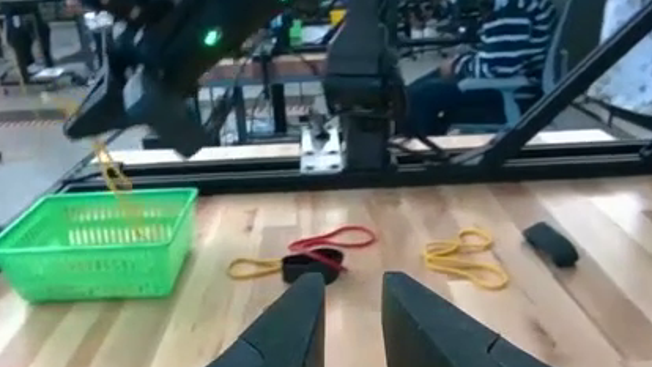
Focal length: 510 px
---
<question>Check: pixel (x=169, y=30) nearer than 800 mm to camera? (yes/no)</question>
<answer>yes</answer>
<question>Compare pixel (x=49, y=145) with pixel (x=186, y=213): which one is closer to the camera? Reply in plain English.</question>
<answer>Pixel (x=186, y=213) is nearer.</answer>
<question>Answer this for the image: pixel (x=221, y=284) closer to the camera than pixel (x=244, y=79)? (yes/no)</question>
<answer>yes</answer>
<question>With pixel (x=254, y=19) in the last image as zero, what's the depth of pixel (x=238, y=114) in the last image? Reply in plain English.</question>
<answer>Pixel (x=238, y=114) in the last image is farther by 2389 mm.</answer>
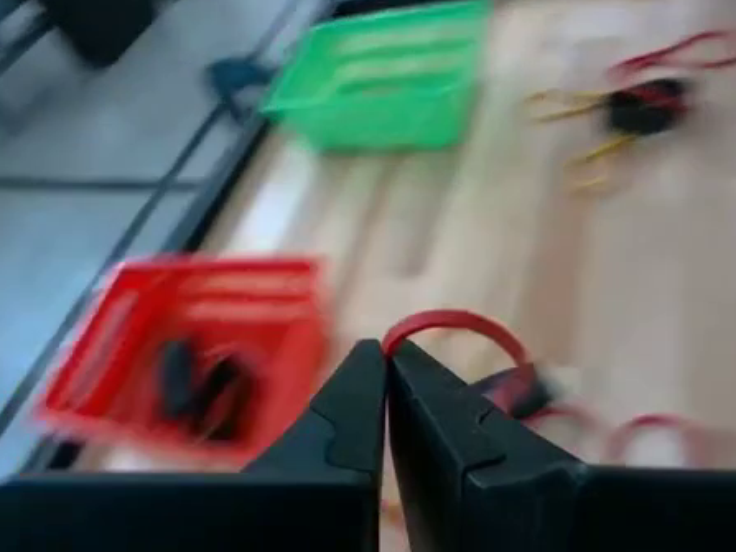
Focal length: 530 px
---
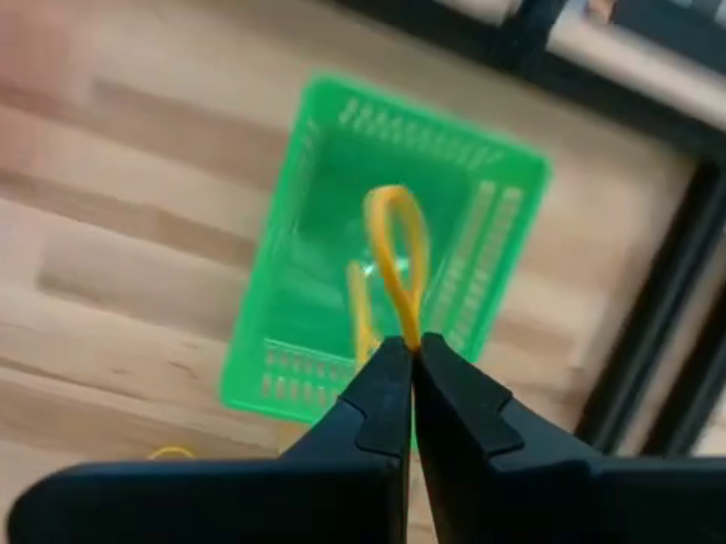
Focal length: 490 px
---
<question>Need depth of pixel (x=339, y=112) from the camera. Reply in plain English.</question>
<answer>I'd estimate 217 mm.</answer>
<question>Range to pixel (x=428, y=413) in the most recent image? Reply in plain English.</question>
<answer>Somewhere near 82 mm.</answer>
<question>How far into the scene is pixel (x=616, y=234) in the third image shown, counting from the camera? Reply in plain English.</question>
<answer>It's roughly 286 mm from the lens.</answer>
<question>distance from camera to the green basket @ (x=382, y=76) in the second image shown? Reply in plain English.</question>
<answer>It's 468 mm away.</answer>
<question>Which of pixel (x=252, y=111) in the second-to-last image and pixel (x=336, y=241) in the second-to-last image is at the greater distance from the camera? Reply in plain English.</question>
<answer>Pixel (x=252, y=111) in the second-to-last image.</answer>
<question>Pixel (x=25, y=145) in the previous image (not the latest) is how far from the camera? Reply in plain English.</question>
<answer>Maybe 2781 mm.</answer>
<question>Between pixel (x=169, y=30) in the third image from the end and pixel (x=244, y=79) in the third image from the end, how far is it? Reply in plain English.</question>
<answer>Approximately 1302 mm.</answer>
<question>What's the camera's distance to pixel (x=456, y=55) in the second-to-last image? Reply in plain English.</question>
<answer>It's 431 mm away.</answer>
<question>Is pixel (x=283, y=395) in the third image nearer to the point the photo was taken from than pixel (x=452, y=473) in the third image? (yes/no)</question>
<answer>no</answer>
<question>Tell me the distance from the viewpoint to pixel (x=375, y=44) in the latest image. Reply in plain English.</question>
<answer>It's 245 mm away.</answer>
